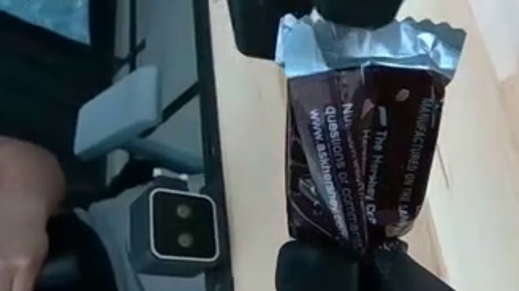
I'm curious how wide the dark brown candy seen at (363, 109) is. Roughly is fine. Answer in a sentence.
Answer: Width-wise, the dark brown candy seen at (363, 109) comes in at 3 cm.
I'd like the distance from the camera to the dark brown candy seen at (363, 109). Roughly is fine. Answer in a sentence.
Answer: The distance between the camera and the dark brown candy seen at (363, 109) comes out to 9 cm.
